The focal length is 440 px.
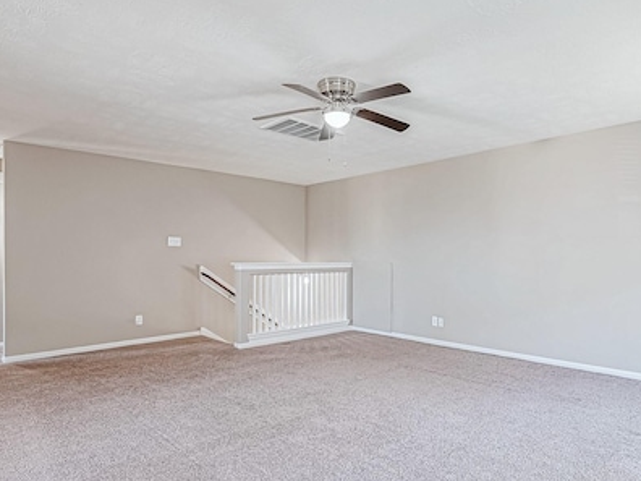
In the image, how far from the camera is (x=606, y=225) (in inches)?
172

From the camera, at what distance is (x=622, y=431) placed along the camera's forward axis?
9.49ft

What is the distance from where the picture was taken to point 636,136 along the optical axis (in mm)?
4189

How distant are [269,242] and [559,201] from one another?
4.53 meters

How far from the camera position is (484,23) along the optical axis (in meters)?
2.52

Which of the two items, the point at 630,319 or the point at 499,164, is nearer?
the point at 630,319

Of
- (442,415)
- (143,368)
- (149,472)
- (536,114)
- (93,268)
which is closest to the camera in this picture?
(149,472)

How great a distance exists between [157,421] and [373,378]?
1.99m

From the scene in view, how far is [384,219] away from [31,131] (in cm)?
448

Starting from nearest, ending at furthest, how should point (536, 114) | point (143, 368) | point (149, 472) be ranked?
point (149, 472), point (536, 114), point (143, 368)

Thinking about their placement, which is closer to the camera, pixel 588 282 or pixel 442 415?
pixel 442 415

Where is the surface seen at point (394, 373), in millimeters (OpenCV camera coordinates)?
(776, 1379, 4474)

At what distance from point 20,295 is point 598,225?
647 centimetres

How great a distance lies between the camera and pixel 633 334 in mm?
4120

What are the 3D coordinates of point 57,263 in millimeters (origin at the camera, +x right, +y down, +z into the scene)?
(-3165, 291, 5628)

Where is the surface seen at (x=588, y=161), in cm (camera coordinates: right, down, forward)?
(286, -84, 453)

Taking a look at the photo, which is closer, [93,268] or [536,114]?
[536,114]

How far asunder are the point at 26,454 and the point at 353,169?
5.11m

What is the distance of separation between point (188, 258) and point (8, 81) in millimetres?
3436

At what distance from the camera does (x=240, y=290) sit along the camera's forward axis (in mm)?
5791

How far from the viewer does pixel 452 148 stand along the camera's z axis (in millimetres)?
5329

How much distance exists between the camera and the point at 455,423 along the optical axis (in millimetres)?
3093

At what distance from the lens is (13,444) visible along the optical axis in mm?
2967
